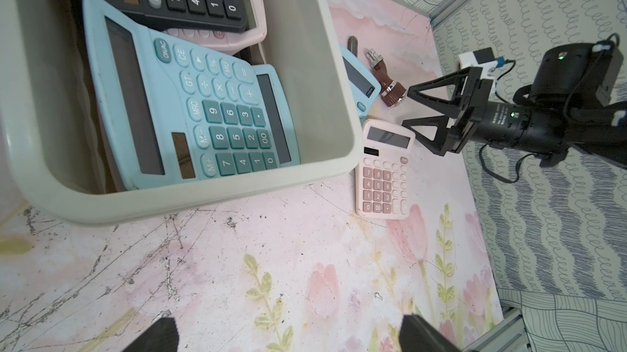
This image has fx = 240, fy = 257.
Would moving the gripper 20 cm in its pointing direction leave it still before the light blue calculator at (195,115)? True or false?
False

So how far away from us is the black calculator at (162,9) in this picture? Tell me briefly.
About 19.7 cm.

Left of the end effector or right of it, where's the light blue calculator at (195,115)? Answer in a sentence.
For the light blue calculator at (195,115), it's left.

Please estimate how far the box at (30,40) lies ahead of the gripper tips along its pointing axis. Tell me briefly.
Around 7.6 cm forward.

